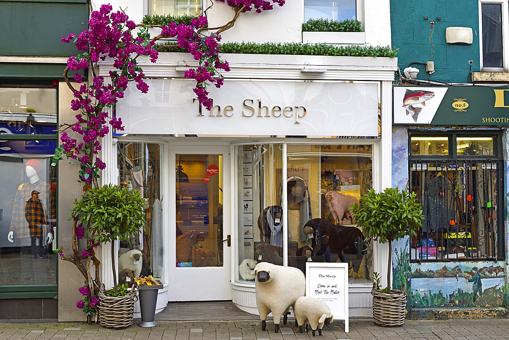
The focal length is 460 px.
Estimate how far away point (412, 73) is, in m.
6.898
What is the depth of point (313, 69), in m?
6.711
